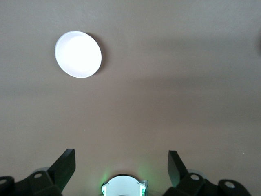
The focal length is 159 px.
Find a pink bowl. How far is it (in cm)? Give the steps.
Pixel: (78, 54)
Opposite edges: (62, 70), (93, 39)
Size in pixels = √((93 − 62)² + (70 − 39)²) = 44 px
Physical size ≈ 11.9 cm
Distance = focal length × physical size / size in pixels = 159 × 11.9 / 44 = 43.0 cm
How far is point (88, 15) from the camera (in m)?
0.411
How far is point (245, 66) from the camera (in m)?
0.471
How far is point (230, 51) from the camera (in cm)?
45.3
